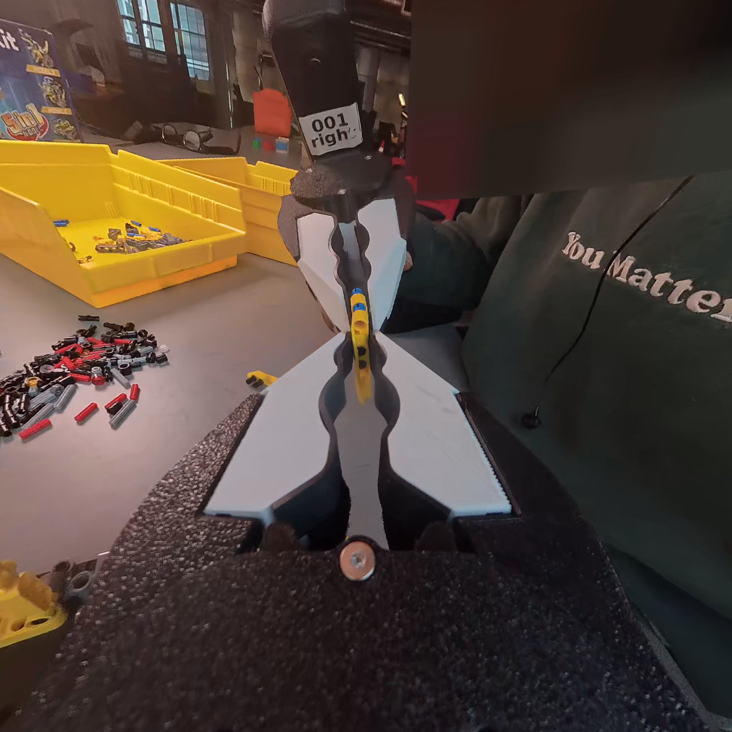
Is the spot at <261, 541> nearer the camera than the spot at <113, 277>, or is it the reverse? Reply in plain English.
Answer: The spot at <261, 541> is closest.
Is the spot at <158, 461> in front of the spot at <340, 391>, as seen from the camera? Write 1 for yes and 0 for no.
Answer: 0
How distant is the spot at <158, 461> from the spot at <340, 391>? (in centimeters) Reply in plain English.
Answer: approx 17.3 cm
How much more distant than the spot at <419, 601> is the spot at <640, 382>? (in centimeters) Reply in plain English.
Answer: Around 14.0 cm, I think.
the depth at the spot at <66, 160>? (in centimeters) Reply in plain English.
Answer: It's about 44.0 cm away.
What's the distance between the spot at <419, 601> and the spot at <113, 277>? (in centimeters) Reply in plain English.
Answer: Approximately 38.6 cm.
